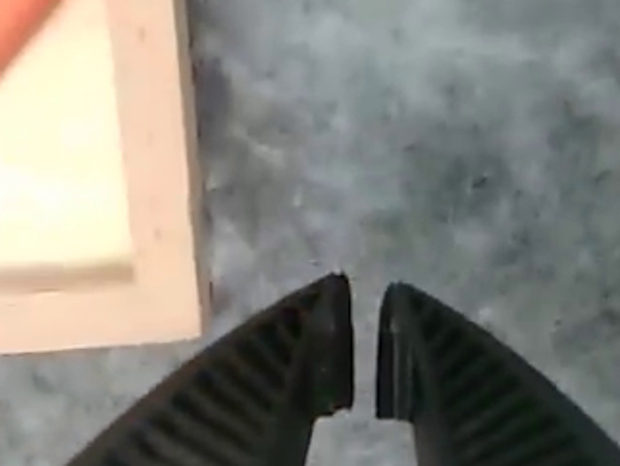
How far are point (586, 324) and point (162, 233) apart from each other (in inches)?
2.79

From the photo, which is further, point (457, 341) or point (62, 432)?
point (62, 432)

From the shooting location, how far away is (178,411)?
0.103m

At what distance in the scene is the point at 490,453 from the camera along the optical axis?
96 millimetres

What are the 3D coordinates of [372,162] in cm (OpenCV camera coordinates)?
(1.0, -1.1, 14.2)

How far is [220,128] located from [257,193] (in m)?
0.012

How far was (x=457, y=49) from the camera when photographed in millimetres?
137

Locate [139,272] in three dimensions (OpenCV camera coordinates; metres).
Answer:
(-0.026, 0.006, 0.140)

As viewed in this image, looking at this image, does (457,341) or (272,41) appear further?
(272,41)

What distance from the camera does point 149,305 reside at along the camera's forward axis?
141mm

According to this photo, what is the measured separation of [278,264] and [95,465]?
0.187 feet

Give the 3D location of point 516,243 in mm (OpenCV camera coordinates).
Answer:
(34, 2, 142)

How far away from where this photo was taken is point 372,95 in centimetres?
14.0

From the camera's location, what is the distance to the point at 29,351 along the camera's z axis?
14.3 cm

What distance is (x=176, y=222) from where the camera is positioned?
0.453 feet

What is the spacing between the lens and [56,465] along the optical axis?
15.6cm

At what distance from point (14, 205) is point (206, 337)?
0.122 feet

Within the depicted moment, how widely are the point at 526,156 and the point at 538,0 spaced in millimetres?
25

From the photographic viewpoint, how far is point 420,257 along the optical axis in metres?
0.144

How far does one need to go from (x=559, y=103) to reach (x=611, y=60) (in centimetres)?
1.1

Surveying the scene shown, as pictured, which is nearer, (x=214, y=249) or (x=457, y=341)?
(x=457, y=341)
